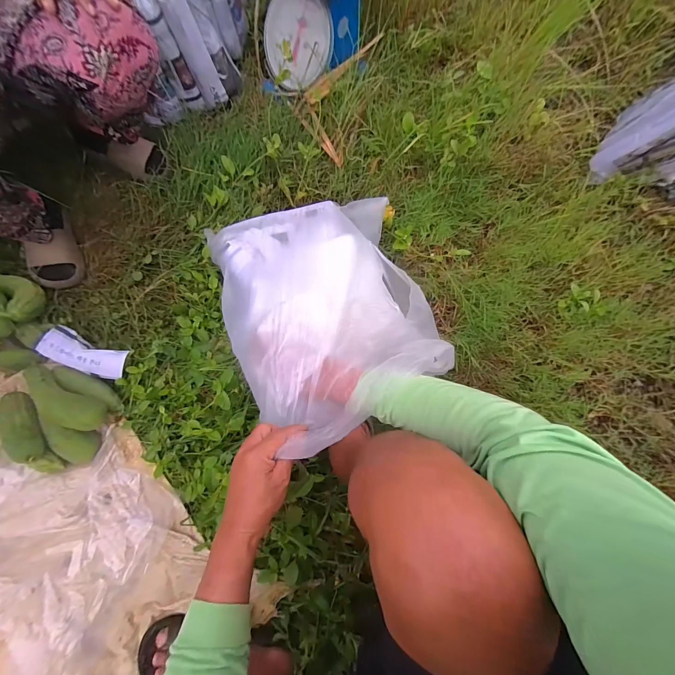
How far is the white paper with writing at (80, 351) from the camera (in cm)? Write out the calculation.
Edges: (39, 339), (123, 372)
Actual size: about 18.9 cm
Size in the image = sqrt((123 - 39)^2 + (372 - 339)^2) = 90 px
Focal length: about 320 px
Depth = focal length * actual size / size in the image = 320 * 18.9 / 90 = 67.2 cm
